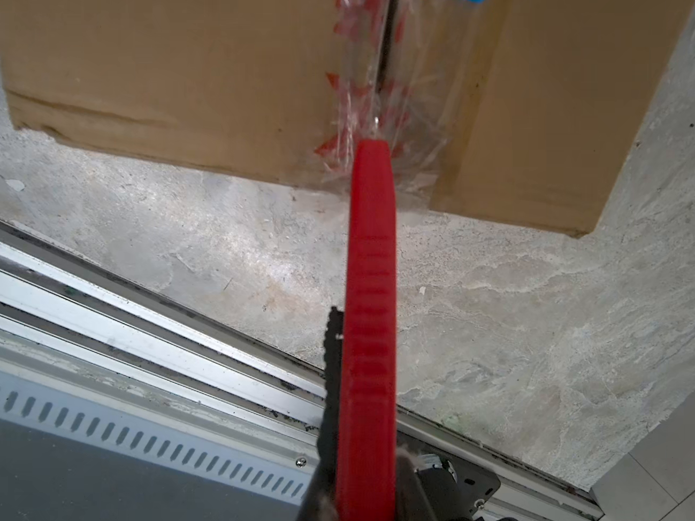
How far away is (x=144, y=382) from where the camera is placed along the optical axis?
0.279 meters

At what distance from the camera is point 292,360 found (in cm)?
30.6

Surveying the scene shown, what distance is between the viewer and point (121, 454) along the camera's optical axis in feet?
0.974

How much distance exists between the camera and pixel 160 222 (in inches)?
9.52

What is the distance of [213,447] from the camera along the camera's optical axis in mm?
312

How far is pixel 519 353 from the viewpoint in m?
0.342

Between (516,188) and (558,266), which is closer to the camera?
(516,188)

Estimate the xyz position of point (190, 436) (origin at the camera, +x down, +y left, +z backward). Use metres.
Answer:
(0.140, 0.132, -0.304)

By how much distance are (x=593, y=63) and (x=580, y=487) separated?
51.8 cm

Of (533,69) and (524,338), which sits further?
(524,338)

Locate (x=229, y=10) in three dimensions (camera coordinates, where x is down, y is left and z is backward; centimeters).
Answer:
(-7.1, 3.6, -11.4)

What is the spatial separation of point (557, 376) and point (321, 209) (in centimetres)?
29.7

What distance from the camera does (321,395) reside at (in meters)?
0.316

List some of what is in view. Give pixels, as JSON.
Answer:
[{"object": "red-handled knife", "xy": [369, 260]}]

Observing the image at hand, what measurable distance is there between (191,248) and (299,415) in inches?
6.54

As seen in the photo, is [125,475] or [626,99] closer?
[626,99]

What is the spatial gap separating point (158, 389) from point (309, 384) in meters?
0.118

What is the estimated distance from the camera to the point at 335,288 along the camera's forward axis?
11.10 inches
